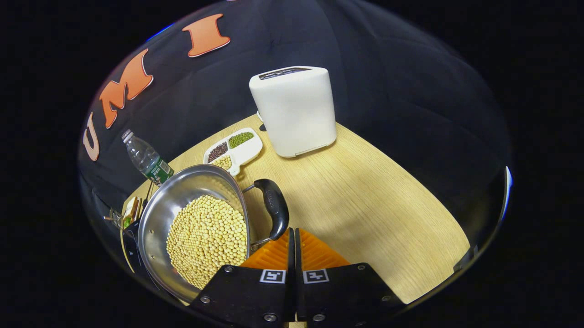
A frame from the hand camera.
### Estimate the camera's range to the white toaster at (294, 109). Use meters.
Roughly 0.19 m

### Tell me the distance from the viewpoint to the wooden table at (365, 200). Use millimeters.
Roughly 170 mm

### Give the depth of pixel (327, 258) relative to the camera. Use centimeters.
Roughly 8 cm

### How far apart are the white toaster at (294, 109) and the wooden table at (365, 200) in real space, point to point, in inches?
Roughly 7 in

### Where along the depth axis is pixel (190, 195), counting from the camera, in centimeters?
Roughly 23 cm

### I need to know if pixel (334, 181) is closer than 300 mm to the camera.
Yes

